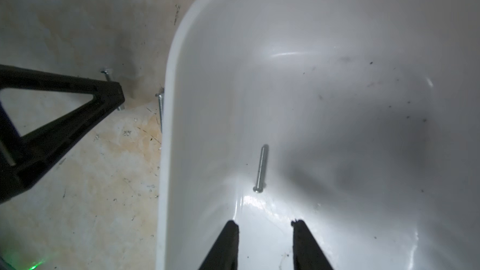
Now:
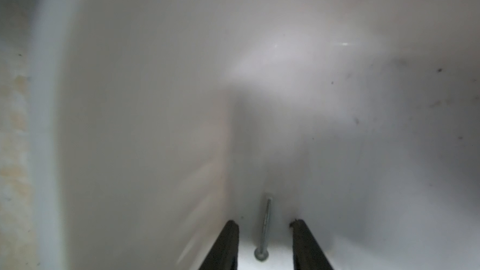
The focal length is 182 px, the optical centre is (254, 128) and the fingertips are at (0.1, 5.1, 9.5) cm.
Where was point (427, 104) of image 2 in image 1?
[365, 85]
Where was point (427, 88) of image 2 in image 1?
[365, 74]
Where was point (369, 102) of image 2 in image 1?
[327, 84]
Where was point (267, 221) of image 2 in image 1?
[262, 164]
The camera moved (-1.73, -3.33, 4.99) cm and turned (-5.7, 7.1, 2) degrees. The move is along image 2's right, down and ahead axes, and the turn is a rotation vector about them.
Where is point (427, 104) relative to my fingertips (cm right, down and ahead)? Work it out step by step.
In image 1: (365, 85)
Lens distortion: small
Corrected for the turn = (365, 85) rotated by (5.7, -7.1, -2) degrees = (337, 65)
Disparity in x = 337 - 427 = -90 px
Pixels from centre = 337 - 254 = 83 px
Depth = (focal length · move right - pixels from centre · move ahead) / disparity = (182 · (-1.73) - 83 · 4.99) / (-90) = (-314.86 - 414.17) / (-90) = -729.03 / (-90) = 8.1 cm
Right of the camera = (x - centre x) · depth / focal length = (427 - 254) · 8.1 / 182 = 7.7 cm
Down from the camera = (y - centre y) · depth / focal length = (104 - 128) · 8.1 / 182 = -1.1 cm
Offset = (right, down, depth) - fingertips = (7.7, -1.1, 8.1) - (0.1, 5.1, 9.5) = (7.6, -6.2, -1.4) cm
If I closed now, would that point be between the fingertips? no
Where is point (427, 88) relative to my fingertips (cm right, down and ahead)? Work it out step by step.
In image 1: (365, 74)
Lens distortion: small
Corrected for the turn = (365, 74) rotated by (5.7, -7.1, -2) degrees = (337, 54)
Disparity in x = 337 - 427 = -90 px
Pixels from centre = 337 - 254 = 83 px
Depth = (focal length · move right - pixels from centre · move ahead) / disparity = (182 · (-1.73) - 83 · 4.99) / (-90) = (-314.86 - 414.17) / (-90) = -729.03 / (-90) = 8.1 cm
Right of the camera = (x - centre x) · depth / focal length = (427 - 254) · 8.1 / 182 = 7.7 cm
Down from the camera = (y - centre y) · depth / focal length = (88 - 128) · 8.1 / 182 = -1.8 cm
Offset = (right, down, depth) - fingertips = (7.7, -1.8, 8.1) - (0.1, 5.1, 9.5) = (7.6, -6.9, -1.4) cm
If I closed now, would that point be between the fingertips? no
